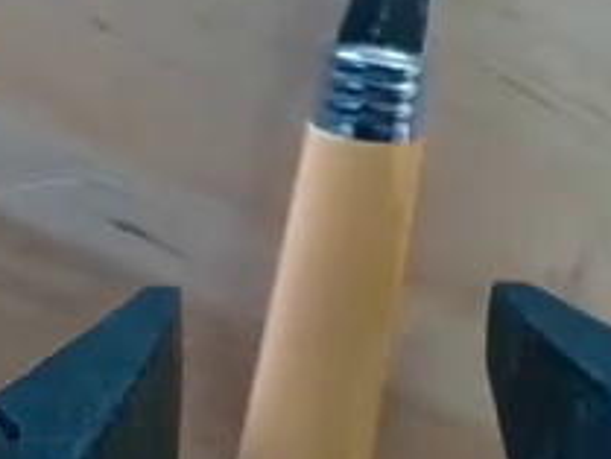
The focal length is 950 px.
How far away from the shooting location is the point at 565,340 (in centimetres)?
9.2

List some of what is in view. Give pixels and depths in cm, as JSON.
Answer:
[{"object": "spoon", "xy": [358, 71], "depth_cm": 10.4}, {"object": "orange handle", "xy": [314, 393], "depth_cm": 11.6}]

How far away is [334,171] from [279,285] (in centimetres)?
1.6

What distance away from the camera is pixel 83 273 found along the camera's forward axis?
117 millimetres

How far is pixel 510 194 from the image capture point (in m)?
0.120

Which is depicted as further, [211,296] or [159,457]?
[211,296]

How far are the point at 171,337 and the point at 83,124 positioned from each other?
0.106ft

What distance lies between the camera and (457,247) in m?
0.122

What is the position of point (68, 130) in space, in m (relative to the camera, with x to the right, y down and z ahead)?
(-0.028, -0.012, 0.110)

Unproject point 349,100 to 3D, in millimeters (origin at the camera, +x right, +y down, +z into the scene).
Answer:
(5, -14, 105)

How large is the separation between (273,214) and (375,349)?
20 millimetres

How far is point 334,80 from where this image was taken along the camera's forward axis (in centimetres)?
10.6

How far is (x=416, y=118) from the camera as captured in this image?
10.8 centimetres

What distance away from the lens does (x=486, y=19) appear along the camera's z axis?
0.112 m

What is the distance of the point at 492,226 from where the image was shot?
12.1 centimetres

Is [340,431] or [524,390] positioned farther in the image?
[340,431]

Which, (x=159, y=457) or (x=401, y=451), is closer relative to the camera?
(x=159, y=457)

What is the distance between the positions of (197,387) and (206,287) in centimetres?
1.4
